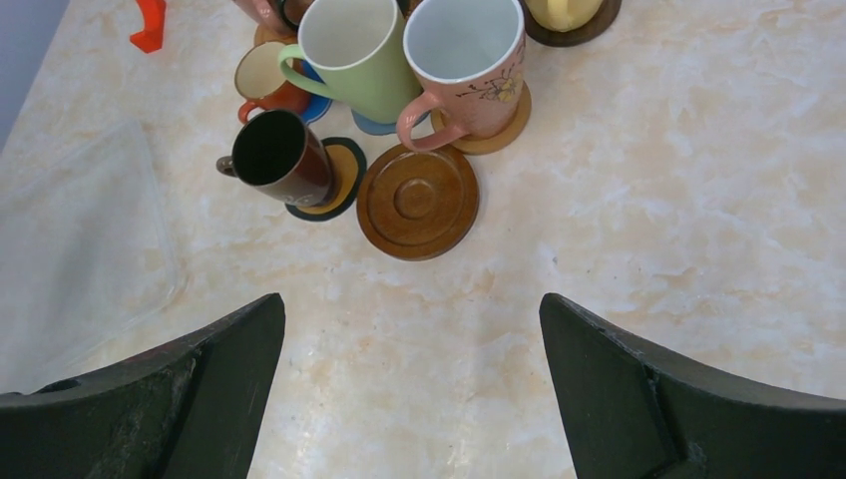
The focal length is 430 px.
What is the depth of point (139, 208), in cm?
47.9
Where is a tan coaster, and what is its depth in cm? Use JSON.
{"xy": [474, 145], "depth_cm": 37.5}
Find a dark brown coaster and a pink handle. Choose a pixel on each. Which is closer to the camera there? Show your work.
Dark brown coaster: at (418, 192), depth ≈ 38.1 cm
Pink handle: at (427, 102), depth ≈ 30.5 cm
Depths: 30.5 < 38.1
Answer: pink handle
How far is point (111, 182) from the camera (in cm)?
50.2
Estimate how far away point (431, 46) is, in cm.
31.7
